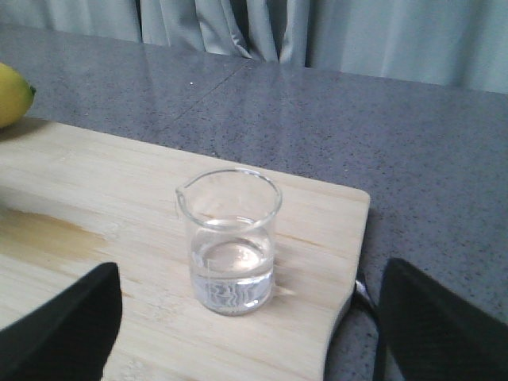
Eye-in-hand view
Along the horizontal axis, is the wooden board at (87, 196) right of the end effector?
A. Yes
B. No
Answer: B. No
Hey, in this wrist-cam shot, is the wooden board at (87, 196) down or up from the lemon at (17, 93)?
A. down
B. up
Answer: A. down
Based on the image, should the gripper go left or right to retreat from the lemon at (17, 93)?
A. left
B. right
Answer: B. right
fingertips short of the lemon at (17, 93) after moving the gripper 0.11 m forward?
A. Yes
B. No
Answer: A. Yes
